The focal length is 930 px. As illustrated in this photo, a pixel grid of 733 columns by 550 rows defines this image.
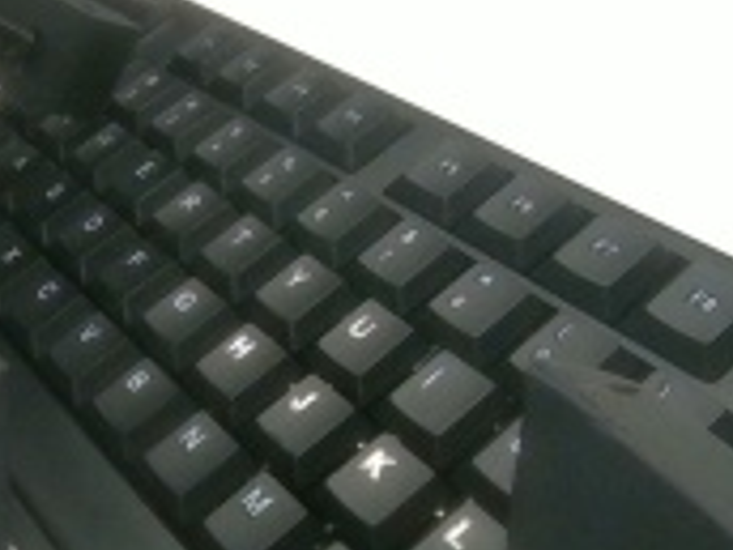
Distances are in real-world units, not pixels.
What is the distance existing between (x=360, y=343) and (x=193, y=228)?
52 millimetres

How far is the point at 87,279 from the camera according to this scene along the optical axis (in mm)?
201

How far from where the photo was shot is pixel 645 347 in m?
0.169

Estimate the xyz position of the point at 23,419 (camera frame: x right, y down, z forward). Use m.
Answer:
(-0.069, 0.029, 0.176)

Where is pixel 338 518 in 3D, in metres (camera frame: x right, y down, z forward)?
(-0.005, 0.040, 0.153)

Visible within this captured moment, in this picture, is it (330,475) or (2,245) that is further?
(2,245)

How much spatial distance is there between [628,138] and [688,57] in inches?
1.26

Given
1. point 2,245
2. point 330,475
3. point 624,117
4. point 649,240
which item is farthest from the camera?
point 624,117

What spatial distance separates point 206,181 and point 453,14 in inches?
3.97

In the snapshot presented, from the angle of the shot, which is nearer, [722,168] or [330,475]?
[330,475]

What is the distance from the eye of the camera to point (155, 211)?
0.213 meters

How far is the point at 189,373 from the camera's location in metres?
0.179

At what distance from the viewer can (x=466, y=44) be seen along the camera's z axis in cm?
26.8

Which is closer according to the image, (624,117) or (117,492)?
(117,492)

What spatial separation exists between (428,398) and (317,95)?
0.091m

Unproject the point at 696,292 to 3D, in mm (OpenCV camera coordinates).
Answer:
(54, 3, 169)

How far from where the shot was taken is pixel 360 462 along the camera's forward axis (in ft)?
0.511

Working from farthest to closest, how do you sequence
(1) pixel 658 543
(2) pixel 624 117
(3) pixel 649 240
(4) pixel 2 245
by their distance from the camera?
(2) pixel 624 117 > (4) pixel 2 245 > (3) pixel 649 240 > (1) pixel 658 543

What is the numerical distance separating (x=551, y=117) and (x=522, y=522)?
159 mm

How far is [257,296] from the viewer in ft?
0.607

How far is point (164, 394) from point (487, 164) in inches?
3.17

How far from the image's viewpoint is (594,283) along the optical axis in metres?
0.174

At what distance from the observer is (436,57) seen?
26.6cm
